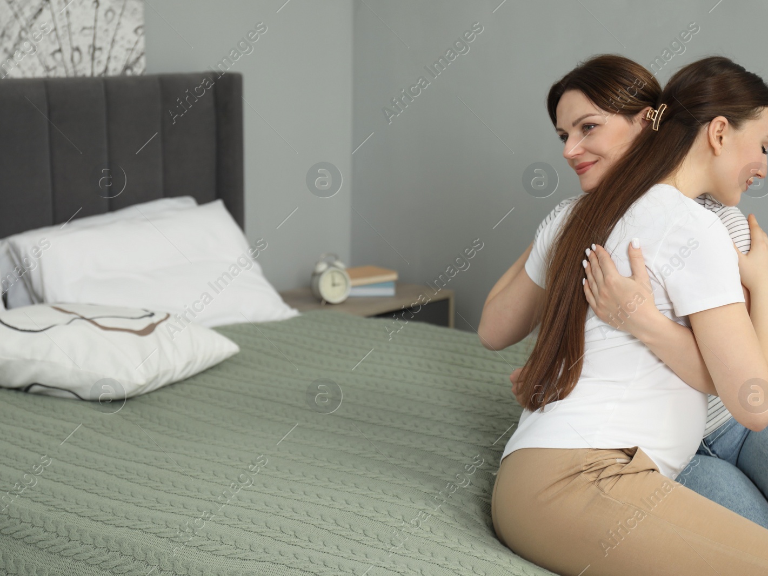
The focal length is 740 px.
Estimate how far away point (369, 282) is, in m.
3.027
